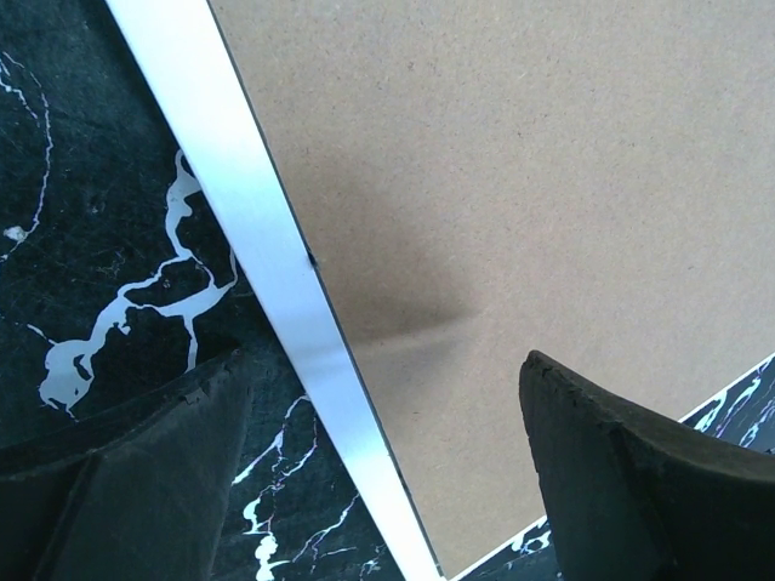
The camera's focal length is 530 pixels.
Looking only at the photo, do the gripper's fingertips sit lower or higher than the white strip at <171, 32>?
Lower
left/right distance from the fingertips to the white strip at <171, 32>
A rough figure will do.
Left: 4 centimetres
